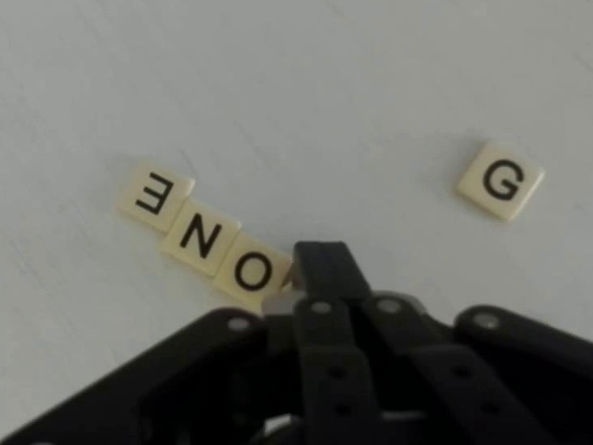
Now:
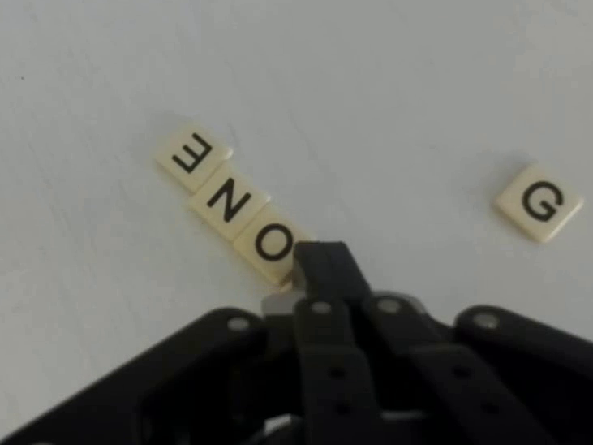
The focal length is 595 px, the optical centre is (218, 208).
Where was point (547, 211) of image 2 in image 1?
[509, 189]
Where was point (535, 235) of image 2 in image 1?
[501, 214]
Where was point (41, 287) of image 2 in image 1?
[26, 349]
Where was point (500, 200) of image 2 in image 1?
[461, 185]
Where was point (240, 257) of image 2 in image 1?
[221, 291]
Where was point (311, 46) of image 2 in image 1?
[253, 59]
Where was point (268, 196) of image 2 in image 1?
[238, 223]
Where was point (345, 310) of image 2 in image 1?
on the gripper
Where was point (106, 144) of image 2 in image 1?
[64, 193]
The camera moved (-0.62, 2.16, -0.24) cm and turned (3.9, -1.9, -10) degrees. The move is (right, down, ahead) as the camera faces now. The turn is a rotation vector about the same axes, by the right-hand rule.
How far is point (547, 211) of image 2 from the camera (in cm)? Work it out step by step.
Match in image 1: (509, 189)
Lens distortion: small
Corrected for the turn = (509, 189) rotated by (-3.9, 1.9, 10) degrees = (530, 283)
Parallax in y = 283 − 211 = 72 px
Pixels from centre = 283 − 208 = 75 px
Depth = (focal length × move down − pixels from centre × move ahead) / parallax = (595 × 2.16 − 75 × (-0.24)) / 72 = (1285.2 − (-18)) / 72 = 1303.2 / 72 = 18.1 cm
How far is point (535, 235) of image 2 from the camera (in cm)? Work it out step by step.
Match in image 1: (501, 214)
Lens distortion: small
Corrected for the turn = (501, 214) rotated by (-3.9, 1.9, 10) degrees = (518, 307)
Parallax in y = 307 − 235 = 72 px
Pixels from centre = 307 − 208 = 99 px
Depth = (focal length × move down − pixels from centre × move ahead) / parallax = (595 × 2.16 − 99 × (-0.24)) / 72 = (1285.2 − (-23.76)) / 72 = 1308.96 / 72 = 18.2 cm
